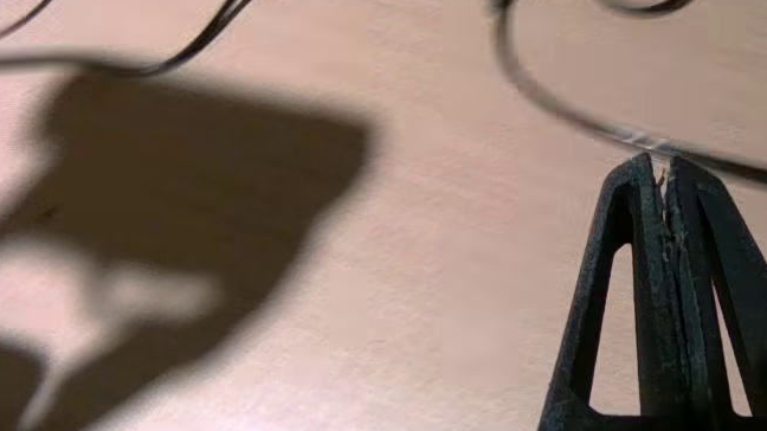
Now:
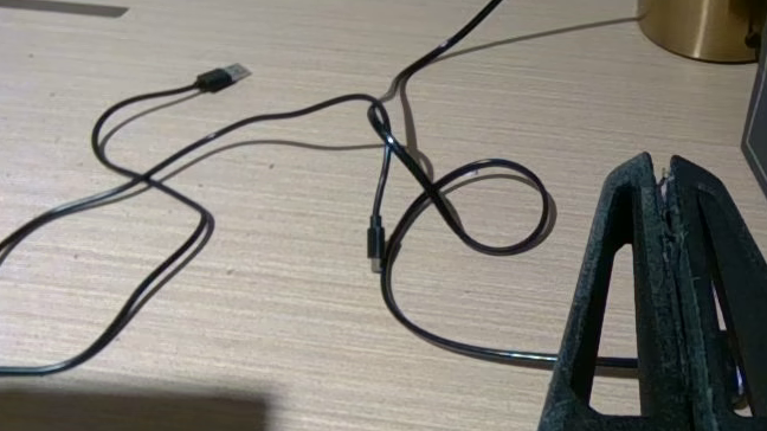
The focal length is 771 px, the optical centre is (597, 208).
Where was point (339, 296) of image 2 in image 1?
[446, 36]
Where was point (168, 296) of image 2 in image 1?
[267, 5]
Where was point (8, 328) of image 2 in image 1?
[105, 14]
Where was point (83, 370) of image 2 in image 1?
[177, 74]
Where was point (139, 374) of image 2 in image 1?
[234, 86]
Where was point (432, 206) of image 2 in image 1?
out of view
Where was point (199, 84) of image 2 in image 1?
out of view
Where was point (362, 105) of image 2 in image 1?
out of view
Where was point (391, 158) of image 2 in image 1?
out of view
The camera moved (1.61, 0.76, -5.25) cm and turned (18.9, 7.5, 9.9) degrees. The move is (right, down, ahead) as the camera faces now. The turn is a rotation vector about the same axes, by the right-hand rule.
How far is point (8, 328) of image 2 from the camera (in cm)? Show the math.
In image 1: (105, 14)
Lens distortion: small
Without the rotation = (105, 14) rotated by (-18.9, -7.5, -9.9) degrees = (-51, 369)
Parallax in x = -51 - 8 = -59 px
Pixels from centre = -51 - 597 = -648 px
Depth = (focal length * move right - pixels from centre * move ahead) / parallax = (771 * 1.61 - (-648) * (-5.25)) / (-59) = (1241.31 - 3402) / (-59) = -2160.69 / (-59) = 36.6 cm
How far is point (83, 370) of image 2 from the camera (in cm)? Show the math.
In image 1: (177, 74)
Lens distortion: small
Without the rotation = (177, 74) rotated by (-18.9, -7.5, -9.9) degrees = (32, 421)
Parallax in x = 32 - 83 = -51 px
Pixels from centre = 32 - 597 = -565 px
Depth = (focal length * move right - pixels from centre * move ahead) / parallax = (771 * 1.61 - (-565) * (-5.25)) / (-51) = (1241.31 - 2966.25) / (-51) = -1724.94 / (-51) = 33.8 cm
